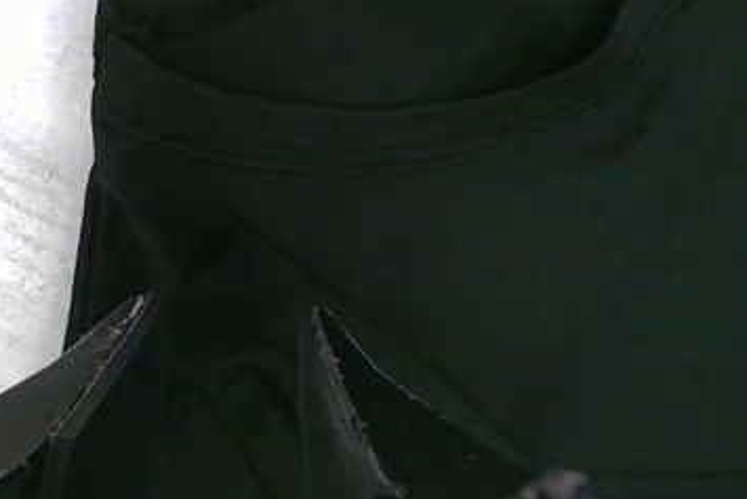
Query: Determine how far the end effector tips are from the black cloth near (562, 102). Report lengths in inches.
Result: 3.1
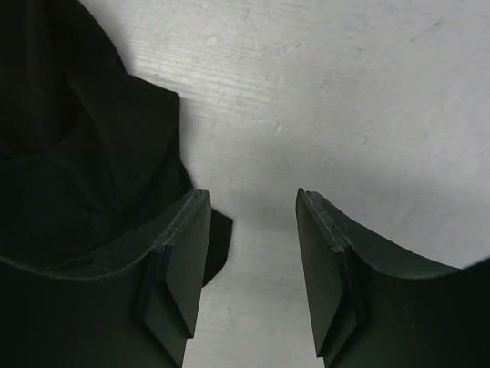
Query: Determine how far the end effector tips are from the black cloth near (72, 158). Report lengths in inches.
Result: 4.3
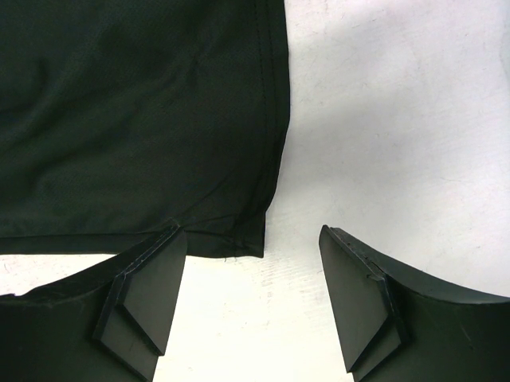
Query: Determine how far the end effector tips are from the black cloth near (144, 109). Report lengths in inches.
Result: 3.5
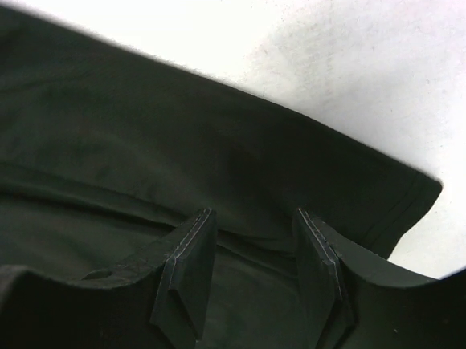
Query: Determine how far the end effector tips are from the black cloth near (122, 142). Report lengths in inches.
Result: 3.9
